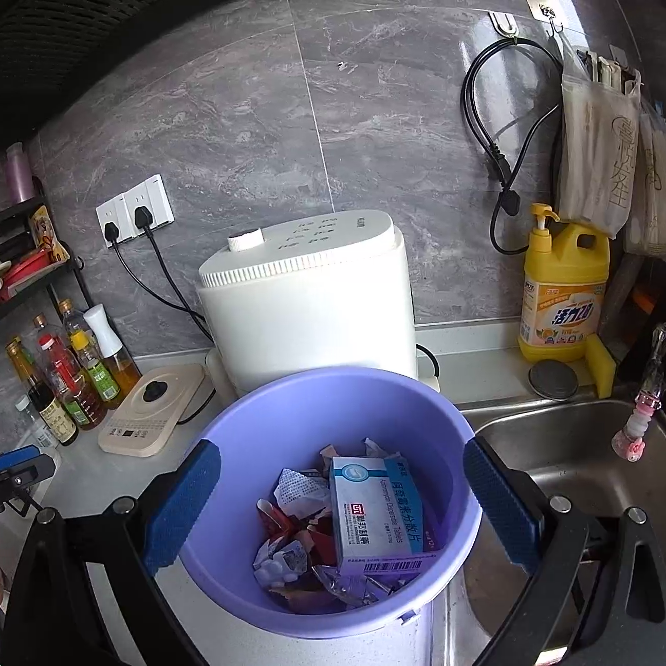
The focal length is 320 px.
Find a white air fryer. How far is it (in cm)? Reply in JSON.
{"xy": [310, 296], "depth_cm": 23.8}
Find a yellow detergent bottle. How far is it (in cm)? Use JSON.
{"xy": [564, 291], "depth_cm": 35.3}
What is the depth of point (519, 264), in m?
0.423
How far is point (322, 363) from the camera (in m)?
0.266
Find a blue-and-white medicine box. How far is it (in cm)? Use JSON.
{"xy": [374, 517], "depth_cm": 19.2}
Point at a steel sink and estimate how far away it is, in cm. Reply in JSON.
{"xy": [582, 461], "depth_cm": 39.6}
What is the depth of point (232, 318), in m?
0.255
